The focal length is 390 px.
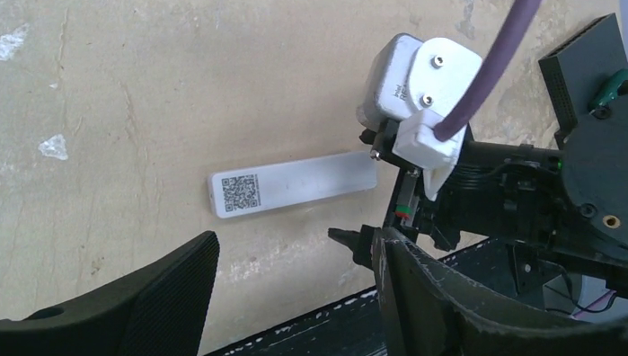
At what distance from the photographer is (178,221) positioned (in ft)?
0.980

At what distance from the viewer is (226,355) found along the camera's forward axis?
12.46 inches

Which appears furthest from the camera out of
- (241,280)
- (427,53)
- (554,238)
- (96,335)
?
(241,280)

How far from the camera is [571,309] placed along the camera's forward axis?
1.700ft

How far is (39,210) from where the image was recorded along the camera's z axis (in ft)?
0.850

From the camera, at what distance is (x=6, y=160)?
0.820 ft

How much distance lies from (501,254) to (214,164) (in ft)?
1.182

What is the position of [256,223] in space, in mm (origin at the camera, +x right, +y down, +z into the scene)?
(-48, 38, 327)

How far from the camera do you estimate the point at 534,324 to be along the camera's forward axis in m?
0.061

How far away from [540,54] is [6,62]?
22.07 inches

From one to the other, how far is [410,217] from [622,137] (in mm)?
99

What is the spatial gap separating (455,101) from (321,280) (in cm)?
23.5

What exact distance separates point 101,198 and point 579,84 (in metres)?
0.564

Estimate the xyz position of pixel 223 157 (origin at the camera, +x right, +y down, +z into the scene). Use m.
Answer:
(-0.073, -0.016, 0.312)

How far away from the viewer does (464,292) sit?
86 millimetres

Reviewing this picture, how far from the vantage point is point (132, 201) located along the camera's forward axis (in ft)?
0.930

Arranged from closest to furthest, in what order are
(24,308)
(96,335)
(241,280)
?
1. (96,335)
2. (24,308)
3. (241,280)

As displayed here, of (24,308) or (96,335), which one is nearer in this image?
(96,335)

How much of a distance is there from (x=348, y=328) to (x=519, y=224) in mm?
216

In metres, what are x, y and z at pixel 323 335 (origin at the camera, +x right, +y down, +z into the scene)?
(0.009, 0.144, 0.356)

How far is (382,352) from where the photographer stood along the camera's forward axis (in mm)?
380

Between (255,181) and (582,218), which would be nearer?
(582,218)
